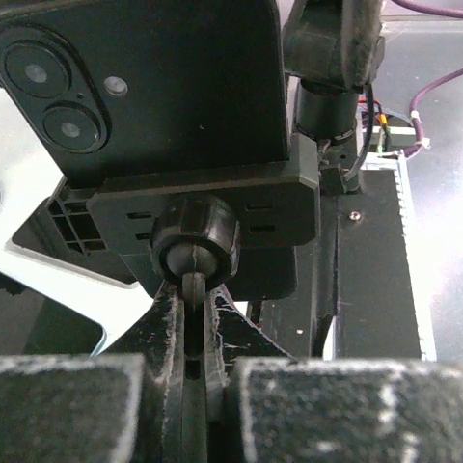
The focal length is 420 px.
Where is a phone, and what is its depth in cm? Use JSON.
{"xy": [140, 79], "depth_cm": 9.7}
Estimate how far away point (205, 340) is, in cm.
9.0
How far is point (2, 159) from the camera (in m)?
0.508
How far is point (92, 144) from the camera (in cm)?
11.1
